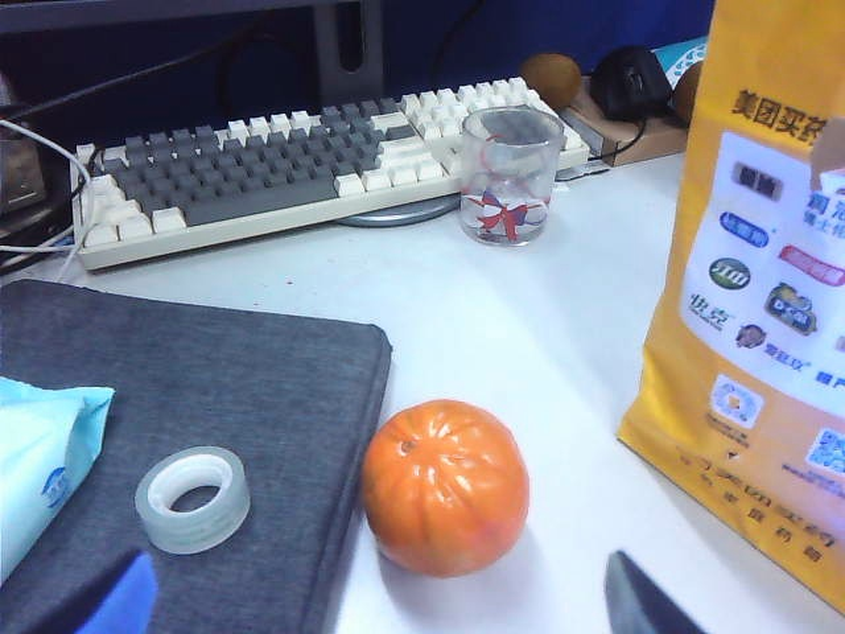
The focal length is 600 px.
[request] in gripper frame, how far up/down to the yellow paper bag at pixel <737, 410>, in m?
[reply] 0.075 m down
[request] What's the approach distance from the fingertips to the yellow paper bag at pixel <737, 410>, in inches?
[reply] 5.4 in
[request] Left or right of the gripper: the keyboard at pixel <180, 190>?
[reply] left
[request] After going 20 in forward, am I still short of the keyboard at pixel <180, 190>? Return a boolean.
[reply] false
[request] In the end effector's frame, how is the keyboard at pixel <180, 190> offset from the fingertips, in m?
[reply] 0.195 m to the left, 0.063 m down, 0.399 m forward
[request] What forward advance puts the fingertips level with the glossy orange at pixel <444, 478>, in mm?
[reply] 119 mm
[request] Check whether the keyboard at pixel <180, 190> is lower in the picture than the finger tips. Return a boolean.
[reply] false
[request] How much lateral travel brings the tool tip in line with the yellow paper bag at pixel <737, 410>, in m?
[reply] 0.134 m to the right
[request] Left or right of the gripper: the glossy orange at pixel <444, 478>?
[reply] right
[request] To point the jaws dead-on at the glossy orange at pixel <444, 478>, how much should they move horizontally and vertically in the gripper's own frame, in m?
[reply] 0.012 m to the right, 0.098 m down
